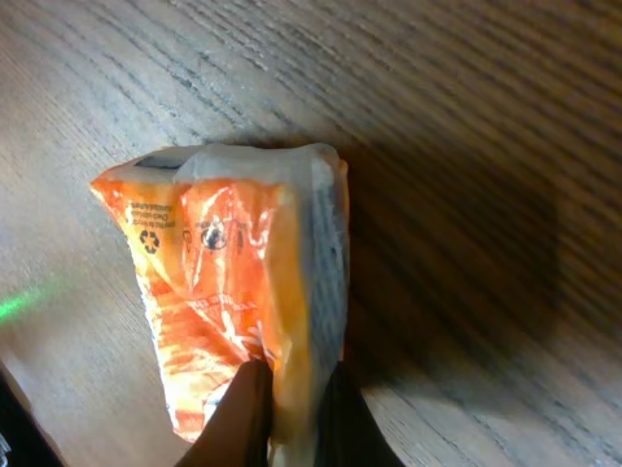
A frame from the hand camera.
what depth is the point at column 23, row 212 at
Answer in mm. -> About 182 mm from the camera.
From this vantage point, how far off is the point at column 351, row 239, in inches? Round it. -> Depth: 3 in.
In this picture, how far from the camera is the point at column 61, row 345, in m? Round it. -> Depth: 0.21 m.
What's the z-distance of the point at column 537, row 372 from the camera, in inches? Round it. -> Looks like 3 in.
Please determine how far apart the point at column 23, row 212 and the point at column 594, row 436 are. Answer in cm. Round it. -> Looks like 21 cm.
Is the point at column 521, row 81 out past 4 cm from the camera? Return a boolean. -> true
